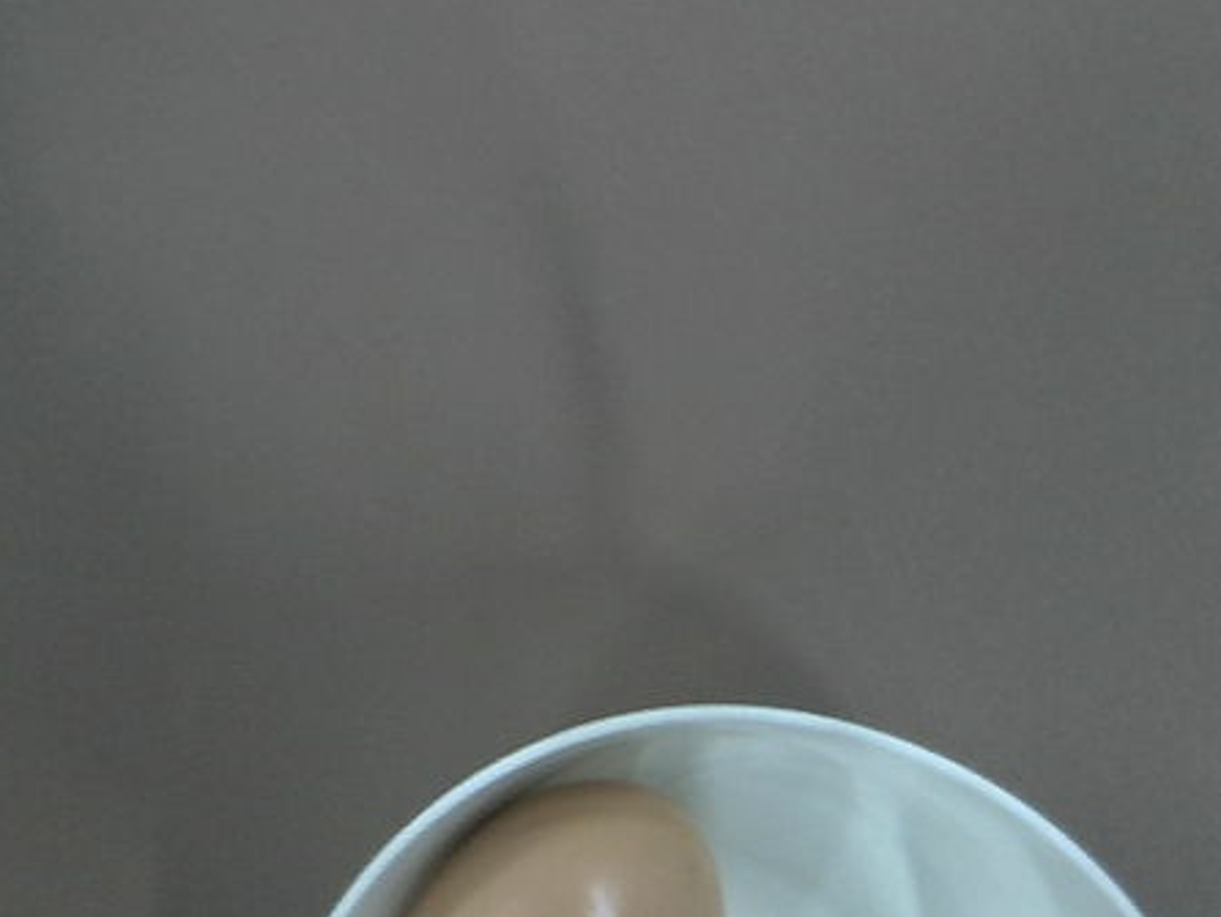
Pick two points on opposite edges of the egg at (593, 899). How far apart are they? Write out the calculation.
Physical span ≈ 4.1 cm
Endpoints: (417, 899), (721, 899)
Apparent span = 721 - 417 = 304 px
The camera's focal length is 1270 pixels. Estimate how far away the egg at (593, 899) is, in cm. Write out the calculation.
Distance = focal length × physical span / apparent span = 1270 × 4.1 / 304 = 17.1 cm
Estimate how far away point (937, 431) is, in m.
0.206
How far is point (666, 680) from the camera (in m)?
0.206
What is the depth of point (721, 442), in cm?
20.9
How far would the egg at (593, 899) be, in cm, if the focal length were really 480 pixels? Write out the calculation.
Distance = focal length × physical span / apparent span = 480 × 4.1 / 304 = 6.5 cm
